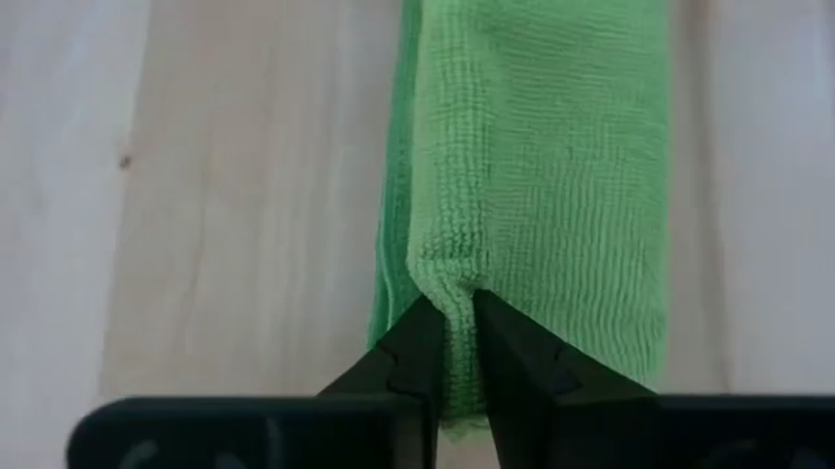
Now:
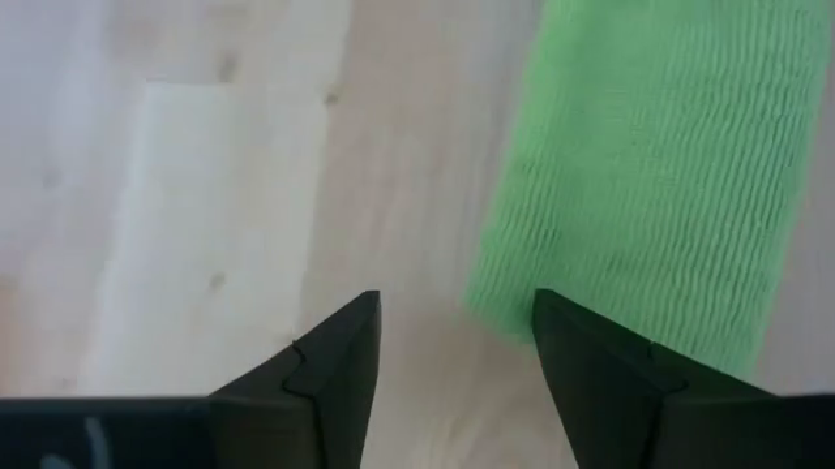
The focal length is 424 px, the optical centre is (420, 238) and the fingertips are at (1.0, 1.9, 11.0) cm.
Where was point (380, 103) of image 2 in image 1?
[185, 165]
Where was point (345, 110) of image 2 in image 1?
[143, 174]
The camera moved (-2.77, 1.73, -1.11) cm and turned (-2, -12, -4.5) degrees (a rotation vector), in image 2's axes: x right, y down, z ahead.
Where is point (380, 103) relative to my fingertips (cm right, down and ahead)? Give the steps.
In image 1: (185, 165)
Lens distortion: small
Without the rotation = (185, 165) rotated by (2, 12, 4.5) degrees = (295, 143)
Parallax in x = 295 − 380 = -85 px
Pixels from centre = 295 − 420 = -125 px
Depth = (focal length × move right − pixels from centre × move ahead) / parallax = (424 × (-2.77) − (-125) × (-1.11)) / (-85) = (-1174.48 − 138.75) / (-85) = -1313.23 / (-85) = 15.4 cm
Right of the camera = (x − centre x) × depth / focal length = (380 − 420) × 15.4 / 424 = -1.5 cm
Down from the camera = (y − centre y) × depth / focal length = (103 − 238) × 15.4 / 424 = -4.9 cm
From the fingertips = (right, down, depth) − fingertips = (-1.5, -4.9, 15.4) − (1.0, 1.9, 11.0) = (-2.5, -6.8, 4.4) cm
Would the fingertips close on that exact spot? no
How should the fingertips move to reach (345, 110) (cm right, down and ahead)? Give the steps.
In image 1: (143, 174)
Lens distortion: small
Without the rotation = (143, 174) rotated by (2, 12, 4.5) degrees = (260, 150)
Parallax in x = 260 − 345 = -85 px
Pixels from centre = 260 − 420 = -160 px
Depth = (focal length × move right − pixels from centre × move ahead) / parallax = (424 × (-2.77) − (-160) × (-1.11)) / (-85) = (-1174.48 − 177.6) / (-85) = -1352.08 / (-85) = 15.9 cm
Right of the camera = (x − centre x) × depth / focal length = (345 − 420) × 15.9 / 424 = -2.8 cm
Down from the camera = (y − centre y) × depth / focal length = (110 − 238) × 15.9 / 424 = -4.8 cm
From the fingertips = (right, down, depth) − fingertips = (-2.8, -4.8, 15.9) − (1.0, 1.9, 11.0) = (-3.8, -6.7, 4.9) cm
Would the fingertips close on that exact spot? no
